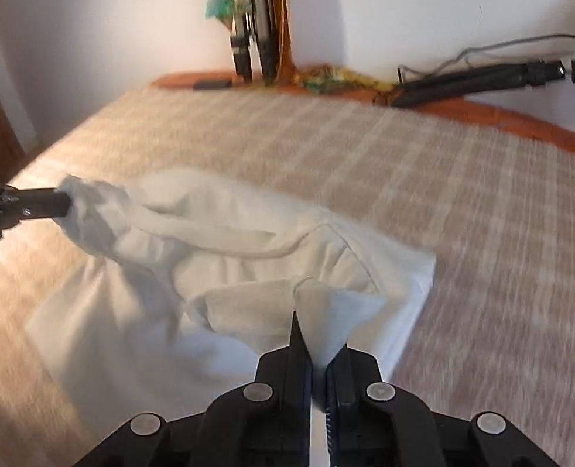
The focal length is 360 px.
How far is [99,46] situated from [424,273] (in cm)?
90.1

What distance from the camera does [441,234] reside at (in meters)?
0.248

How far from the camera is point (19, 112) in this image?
127.2 centimetres

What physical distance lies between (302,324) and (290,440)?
0.122 ft

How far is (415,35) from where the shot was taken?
1.272 ft

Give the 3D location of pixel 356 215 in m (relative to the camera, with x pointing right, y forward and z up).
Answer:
(0.052, 0.275, 0.014)

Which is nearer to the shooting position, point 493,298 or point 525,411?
point 525,411

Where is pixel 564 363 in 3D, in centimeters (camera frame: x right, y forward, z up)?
(16.5, 16.1, -8.1)

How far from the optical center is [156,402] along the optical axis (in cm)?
18.8

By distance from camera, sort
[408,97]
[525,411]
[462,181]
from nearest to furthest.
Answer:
[525,411] < [462,181] < [408,97]

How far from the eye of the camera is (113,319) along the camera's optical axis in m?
0.226

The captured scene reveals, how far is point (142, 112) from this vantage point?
503 mm

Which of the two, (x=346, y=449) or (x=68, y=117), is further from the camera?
(x=68, y=117)

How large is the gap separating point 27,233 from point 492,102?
0.568 m

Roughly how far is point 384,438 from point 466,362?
0.467 feet

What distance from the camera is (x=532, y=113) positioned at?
0.361 metres

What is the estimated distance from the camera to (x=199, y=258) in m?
0.230

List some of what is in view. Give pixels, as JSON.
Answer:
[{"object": "white shirt", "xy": [247, 253]}]
